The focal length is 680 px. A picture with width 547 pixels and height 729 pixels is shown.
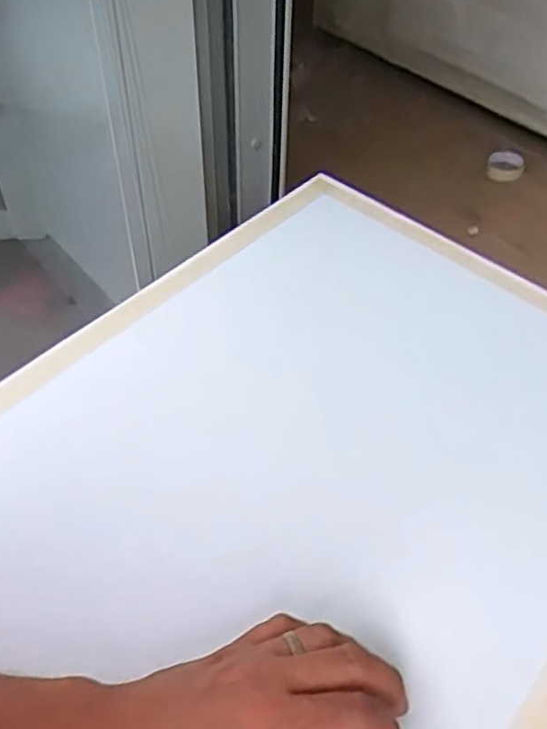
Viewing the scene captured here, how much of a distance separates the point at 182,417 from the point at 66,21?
0.755m

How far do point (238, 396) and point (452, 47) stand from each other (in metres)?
1.257

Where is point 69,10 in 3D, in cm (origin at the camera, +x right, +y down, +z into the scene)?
(-29.2, -50.8, 100.6)

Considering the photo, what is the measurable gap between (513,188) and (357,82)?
0.442 metres

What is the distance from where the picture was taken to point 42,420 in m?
0.522

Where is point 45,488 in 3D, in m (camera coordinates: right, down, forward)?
(-0.177, 0.097, 0.531)

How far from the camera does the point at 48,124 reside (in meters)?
0.999

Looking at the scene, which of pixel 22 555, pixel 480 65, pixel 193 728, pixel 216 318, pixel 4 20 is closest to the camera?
pixel 193 728

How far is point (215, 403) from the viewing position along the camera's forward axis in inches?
23.01

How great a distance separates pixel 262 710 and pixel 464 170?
136.1cm

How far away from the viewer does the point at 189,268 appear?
600 millimetres

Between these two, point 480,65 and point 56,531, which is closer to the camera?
point 56,531

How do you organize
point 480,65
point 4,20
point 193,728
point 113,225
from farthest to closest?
point 480,65 → point 113,225 → point 4,20 → point 193,728

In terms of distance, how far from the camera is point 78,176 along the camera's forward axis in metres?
1.089

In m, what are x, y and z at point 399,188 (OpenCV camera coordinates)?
(0.271, -0.380, 1.480)

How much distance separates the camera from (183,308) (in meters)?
0.578

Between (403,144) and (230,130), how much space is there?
940mm

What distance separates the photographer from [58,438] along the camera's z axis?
530 millimetres

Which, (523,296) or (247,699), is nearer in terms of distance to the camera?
(247,699)

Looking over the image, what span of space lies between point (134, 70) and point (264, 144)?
0.537 ft

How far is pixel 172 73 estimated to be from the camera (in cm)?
62.8

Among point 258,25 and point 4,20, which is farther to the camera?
point 4,20

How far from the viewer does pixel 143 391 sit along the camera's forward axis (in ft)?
1.836
